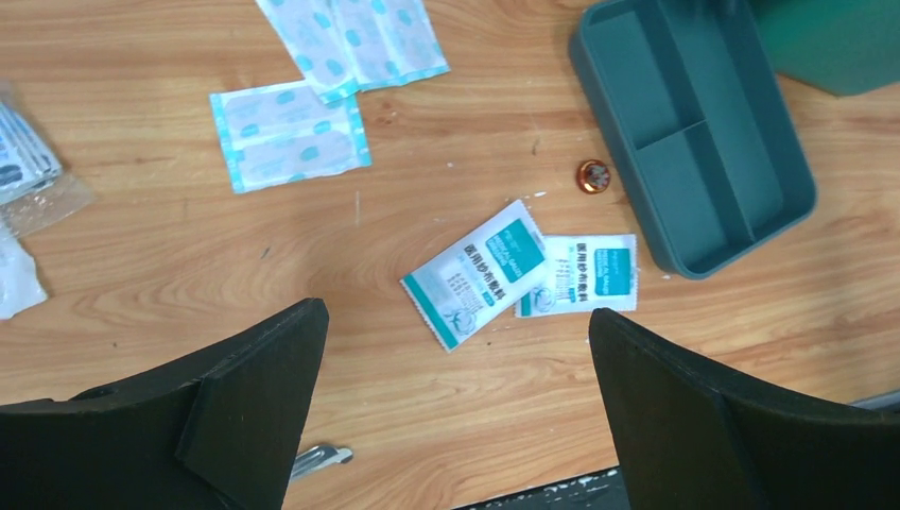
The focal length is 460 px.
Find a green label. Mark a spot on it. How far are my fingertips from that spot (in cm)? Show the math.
Where the fingertips would meet: pixel (455, 317), depth ≈ 14.9 cm
Green label: pixel (514, 249), depth ≈ 32.3 cm
Ahead = object depth - fingertip depth = 32.3 - 14.9 = 17.4 cm
Right of the fingertips ≈ 4.0 cm
Down from the fingertips ≈ -2.6 cm
Total distance = sqrt(ahead^2 + right^2 + down^2) = sqrt(17.4^2 + 4.0^2 + (-2.6)^2) = 18.0 cm
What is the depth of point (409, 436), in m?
0.307
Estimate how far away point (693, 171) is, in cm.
37.1
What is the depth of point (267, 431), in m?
0.107
